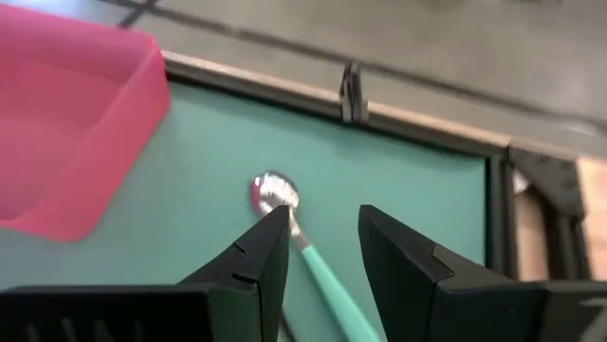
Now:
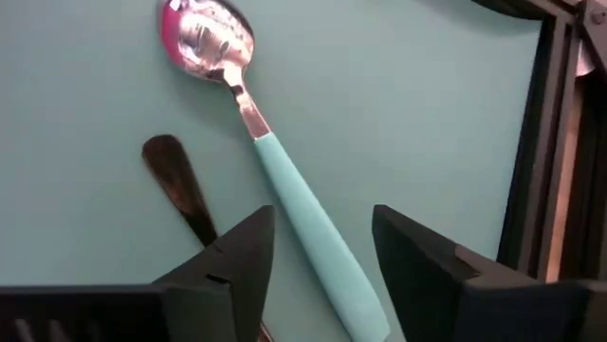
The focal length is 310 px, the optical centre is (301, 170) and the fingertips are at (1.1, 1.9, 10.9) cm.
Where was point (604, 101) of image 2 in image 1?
[547, 206]
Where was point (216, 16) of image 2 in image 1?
[277, 183]
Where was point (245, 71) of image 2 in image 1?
[295, 211]
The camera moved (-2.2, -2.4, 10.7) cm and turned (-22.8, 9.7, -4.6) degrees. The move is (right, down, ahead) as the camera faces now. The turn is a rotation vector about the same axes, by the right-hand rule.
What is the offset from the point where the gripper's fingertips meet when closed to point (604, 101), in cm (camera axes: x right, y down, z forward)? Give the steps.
Match in image 1: (547, 206)
Lens distortion: small
With the camera's turn undone = (547, 206) rotated by (22.8, -9.7, 4.6) degrees = (476, 99)
Parallax in x = 476 - 604 = -128 px
Pixels from centre = 476 - 301 = 175 px
Depth = (focal length × move right - pixels from centre × move ahead) / parallax = (310 × (-2.2) - 175 × 10.7) / (-128) = (-682 - 1872.5) / (-128) = -2554.5 / (-128) = 20.0 cm
Right of the camera ≈ 19.8 cm
Down from the camera ≈ -4.5 cm
From the fingertips = (right, down, depth) - fingertips = (19.8, -4.5, 20.0) - (1.1, 1.9, 10.9) = (18.7, -6.4, 9.1) cm
Between the fingers? no
